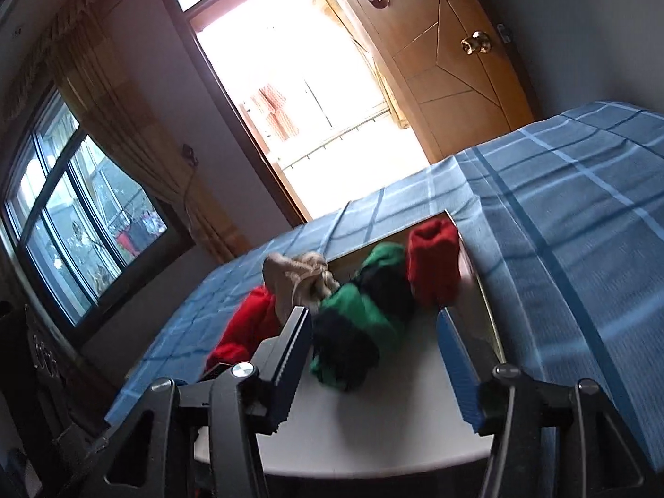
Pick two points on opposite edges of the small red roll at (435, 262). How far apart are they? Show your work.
Actual span ≈ 4.2 cm
Endpoints: (406, 263), (459, 262)
Span in the image = sqrt((459 - 406)^2 + (263 - 262)^2) = 53 px
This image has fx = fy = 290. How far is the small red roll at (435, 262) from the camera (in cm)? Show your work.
Depth = focal length * actual span / span in the image = 290 * 4.2 / 53 = 23.0 cm
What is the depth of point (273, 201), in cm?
139.6
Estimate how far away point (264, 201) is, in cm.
137.8
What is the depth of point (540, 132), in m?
0.444
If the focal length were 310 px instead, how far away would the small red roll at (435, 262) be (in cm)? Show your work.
Depth = focal length * actual span / span in the image = 310 * 4.2 / 53 = 24.6 cm
